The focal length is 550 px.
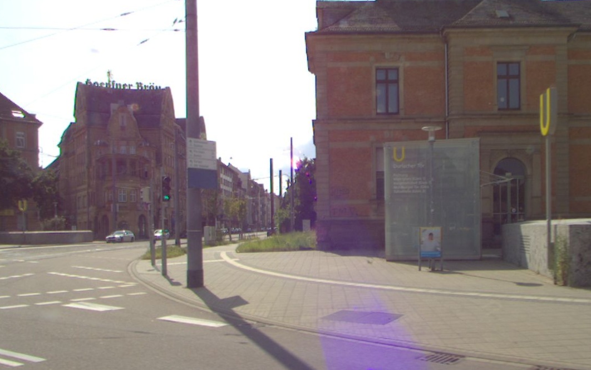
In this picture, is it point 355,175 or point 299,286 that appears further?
point 355,175

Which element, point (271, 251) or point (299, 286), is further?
point (271, 251)

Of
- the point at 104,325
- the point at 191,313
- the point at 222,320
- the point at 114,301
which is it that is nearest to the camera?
the point at 104,325

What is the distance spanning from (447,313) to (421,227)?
22.8 feet

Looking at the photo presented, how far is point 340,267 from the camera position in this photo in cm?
1804

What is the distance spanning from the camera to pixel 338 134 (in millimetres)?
28977

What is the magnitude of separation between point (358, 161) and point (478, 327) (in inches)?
823

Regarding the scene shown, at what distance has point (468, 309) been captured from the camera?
380 inches

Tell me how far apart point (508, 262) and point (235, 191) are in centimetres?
4184

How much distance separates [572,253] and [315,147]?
18.3 metres

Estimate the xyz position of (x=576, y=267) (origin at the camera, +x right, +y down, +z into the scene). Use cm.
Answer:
(617, 172, 1155)

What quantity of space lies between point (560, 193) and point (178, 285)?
2096cm

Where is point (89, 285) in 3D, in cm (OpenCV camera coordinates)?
(-575, 270, 1545)

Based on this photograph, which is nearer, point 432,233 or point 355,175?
point 432,233

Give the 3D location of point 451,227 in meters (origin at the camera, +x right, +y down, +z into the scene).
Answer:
(5.63, 1.47, 19.41)

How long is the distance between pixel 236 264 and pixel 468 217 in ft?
28.7

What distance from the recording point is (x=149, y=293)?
13.3 metres

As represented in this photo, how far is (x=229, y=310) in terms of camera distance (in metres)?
10.7

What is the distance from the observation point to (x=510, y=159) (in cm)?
2795

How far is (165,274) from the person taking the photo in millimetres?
18235

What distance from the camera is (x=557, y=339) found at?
24.0ft

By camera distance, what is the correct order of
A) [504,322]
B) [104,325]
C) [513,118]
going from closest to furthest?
1. [504,322]
2. [104,325]
3. [513,118]

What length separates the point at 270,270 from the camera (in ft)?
58.1
